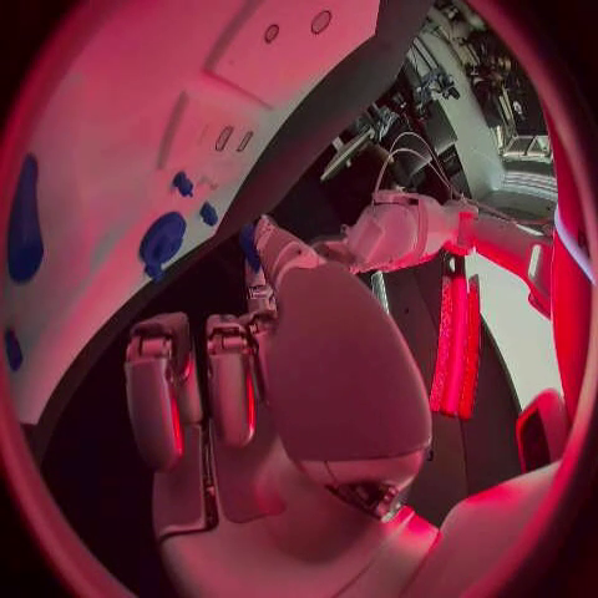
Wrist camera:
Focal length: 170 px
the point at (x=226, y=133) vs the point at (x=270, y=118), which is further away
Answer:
The point at (x=270, y=118).
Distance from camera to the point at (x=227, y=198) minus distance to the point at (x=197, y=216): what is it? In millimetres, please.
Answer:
44 mm.
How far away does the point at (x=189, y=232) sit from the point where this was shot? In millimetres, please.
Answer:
229 mm.
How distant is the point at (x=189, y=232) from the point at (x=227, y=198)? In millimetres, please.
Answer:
79 mm.
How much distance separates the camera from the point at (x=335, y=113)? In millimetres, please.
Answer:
284 mm.
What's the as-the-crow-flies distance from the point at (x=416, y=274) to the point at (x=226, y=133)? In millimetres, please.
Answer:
2413 mm.
